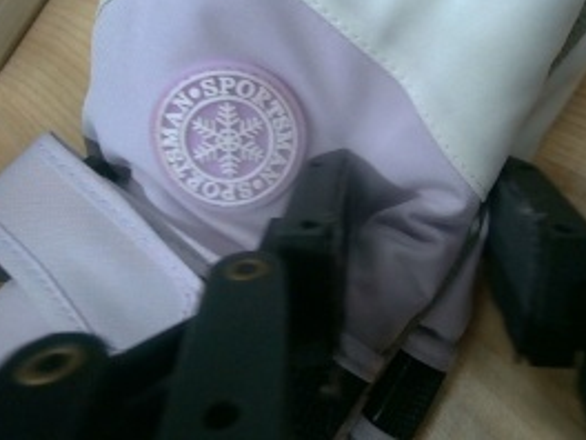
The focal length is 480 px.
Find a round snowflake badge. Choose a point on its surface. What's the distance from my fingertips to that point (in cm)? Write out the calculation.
Where the fingertips would meet: at (405, 201), depth ≈ 11.2 cm
Round snowflake badge: at (227, 136), depth ≈ 9.3 cm
Forward = object depth − fingertip depth = 9.3 − 11.2 = -1.9 cm
Right of the fingertips ≈ -3.6 cm
Down from the fingertips ≈ -1.4 cm
Distance = √(forward² + right² + down²) = √((-1.9)² + (-3.6)² + (-1.4)²) = 4.3 cm
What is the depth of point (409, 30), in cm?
8.5
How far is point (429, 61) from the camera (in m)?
0.085
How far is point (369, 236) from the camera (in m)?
0.091
